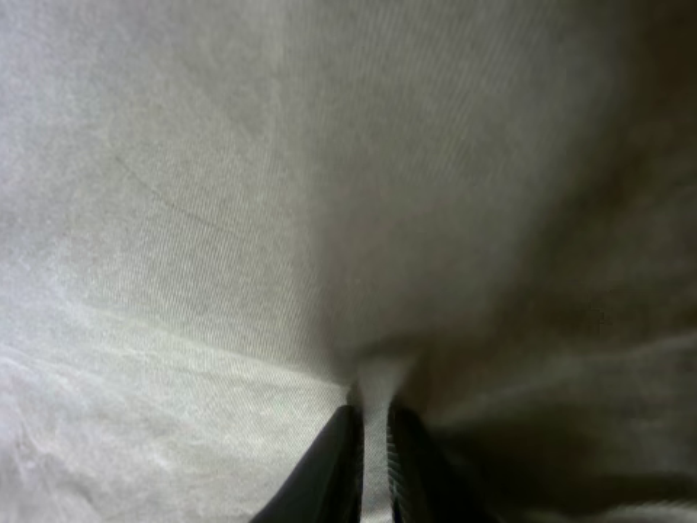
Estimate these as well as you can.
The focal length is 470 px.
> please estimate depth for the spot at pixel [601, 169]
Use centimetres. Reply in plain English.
In this image, the depth of the spot at pixel [601, 169] is roughly 6.3 cm.
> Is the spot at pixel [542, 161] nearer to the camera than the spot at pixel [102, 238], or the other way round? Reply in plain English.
Of the spot at pixel [102, 238] and the spot at pixel [542, 161], the shallower in depth is the spot at pixel [542, 161].
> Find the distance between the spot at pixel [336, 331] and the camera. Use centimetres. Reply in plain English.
The camera sees the spot at pixel [336, 331] at a depth of 9.1 cm.
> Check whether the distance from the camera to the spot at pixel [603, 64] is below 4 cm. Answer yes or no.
no
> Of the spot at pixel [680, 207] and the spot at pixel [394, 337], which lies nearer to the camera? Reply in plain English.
Out of the spot at pixel [680, 207] and the spot at pixel [394, 337], closest to the camera is the spot at pixel [680, 207].
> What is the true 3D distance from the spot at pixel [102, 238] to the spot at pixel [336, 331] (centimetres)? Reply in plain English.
Going straight from the spot at pixel [102, 238] to the spot at pixel [336, 331] covers 5.7 cm.
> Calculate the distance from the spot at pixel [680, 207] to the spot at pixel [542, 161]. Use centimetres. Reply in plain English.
Straight-line distance, the spot at pixel [680, 207] to the spot at pixel [542, 161]: 2.1 cm.
